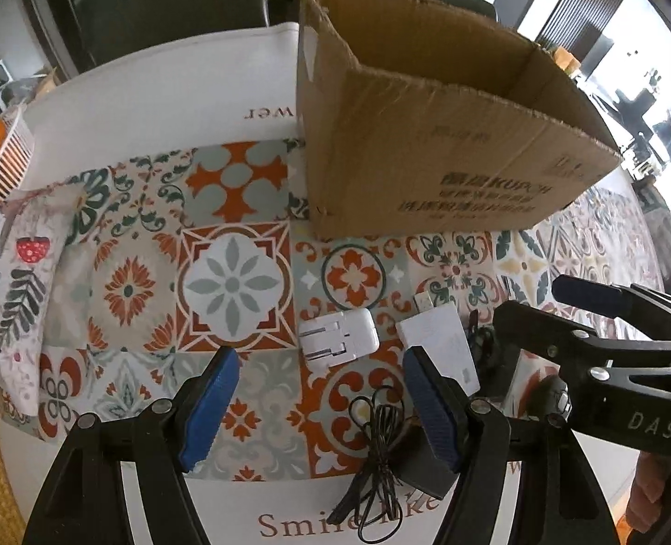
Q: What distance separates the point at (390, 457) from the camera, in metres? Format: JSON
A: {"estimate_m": 0.169}
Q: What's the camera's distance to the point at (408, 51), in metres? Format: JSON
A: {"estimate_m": 0.187}
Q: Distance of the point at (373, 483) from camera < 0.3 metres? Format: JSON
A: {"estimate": true}
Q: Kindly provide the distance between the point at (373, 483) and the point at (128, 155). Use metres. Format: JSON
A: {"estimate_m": 0.378}
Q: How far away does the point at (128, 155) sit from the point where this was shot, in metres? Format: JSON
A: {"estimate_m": 0.228}
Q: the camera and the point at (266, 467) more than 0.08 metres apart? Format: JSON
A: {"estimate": true}
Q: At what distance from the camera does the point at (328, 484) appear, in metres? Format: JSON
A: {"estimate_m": 0.169}
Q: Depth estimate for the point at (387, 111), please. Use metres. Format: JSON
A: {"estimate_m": 0.096}
